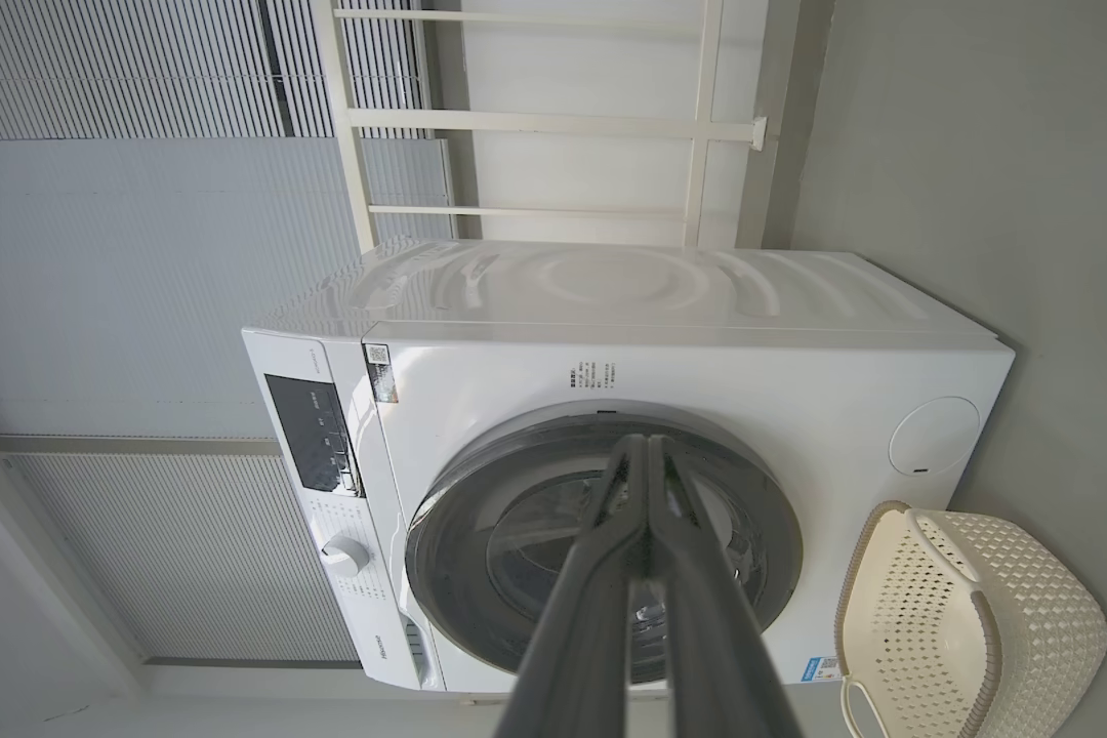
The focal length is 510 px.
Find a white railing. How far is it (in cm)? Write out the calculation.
Pixel: (698, 129)
Endpoints: (335, 125), (765, 124)
Apparent span = √((765 − 335)² + (125 − 124)²) = 430 px
Real span ≈ 84.8 cm
Distance = focal length × real span / apparent span = 510 × 84.8 / 430 = 100.6 cm
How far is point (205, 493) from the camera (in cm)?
149.1
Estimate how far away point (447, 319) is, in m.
0.497
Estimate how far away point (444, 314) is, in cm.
50.6
